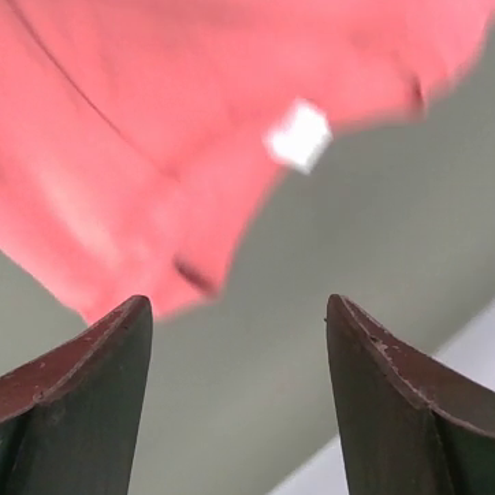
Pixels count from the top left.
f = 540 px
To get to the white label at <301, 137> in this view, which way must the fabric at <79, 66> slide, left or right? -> right
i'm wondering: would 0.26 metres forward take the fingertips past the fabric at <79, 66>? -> Yes
